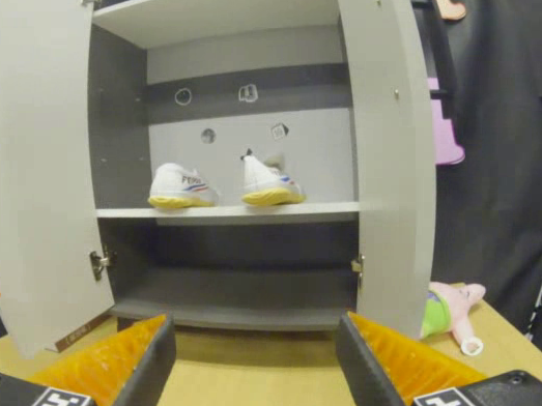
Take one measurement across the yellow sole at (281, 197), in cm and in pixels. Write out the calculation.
Physical size ≈ 9.3 cm
Opposite edges: (243, 197), (304, 197)
Apparent size = 304 - 243 = 61 px
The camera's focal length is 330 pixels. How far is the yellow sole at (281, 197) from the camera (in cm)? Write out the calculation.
Depth = focal length · physical size / apparent size = 330 · 9.3 / 61 = 50.3 cm
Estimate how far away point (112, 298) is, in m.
0.56
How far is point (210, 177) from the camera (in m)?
0.80
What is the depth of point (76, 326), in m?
0.45
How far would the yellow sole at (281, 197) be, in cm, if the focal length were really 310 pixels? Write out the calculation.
Depth = focal length · physical size / apparent size = 310 · 9.3 / 61 = 47.3 cm
